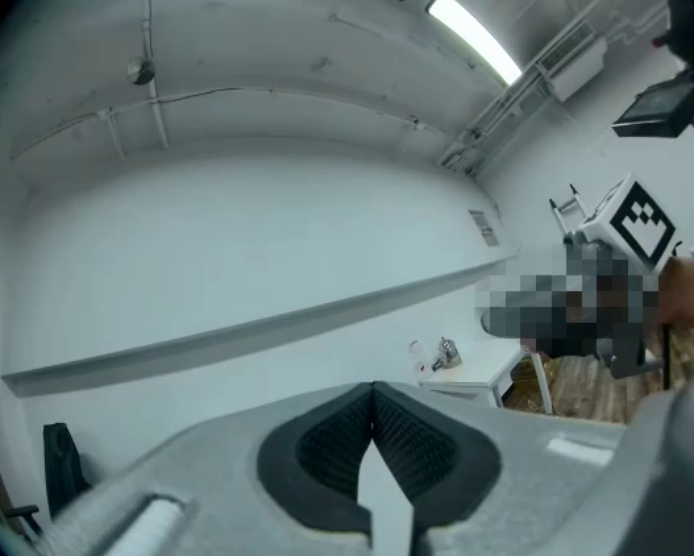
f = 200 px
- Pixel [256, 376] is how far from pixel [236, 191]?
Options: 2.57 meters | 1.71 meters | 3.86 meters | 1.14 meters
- 1.14 meters
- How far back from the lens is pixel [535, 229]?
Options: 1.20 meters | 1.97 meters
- 1.97 meters
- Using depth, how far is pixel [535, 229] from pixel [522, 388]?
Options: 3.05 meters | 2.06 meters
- 2.06 meters
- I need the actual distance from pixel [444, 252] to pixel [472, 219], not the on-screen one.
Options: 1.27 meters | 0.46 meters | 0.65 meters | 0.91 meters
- 0.91 meters
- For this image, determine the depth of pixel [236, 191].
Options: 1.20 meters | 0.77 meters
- 1.20 meters
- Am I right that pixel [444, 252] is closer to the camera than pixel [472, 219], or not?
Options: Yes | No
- Yes
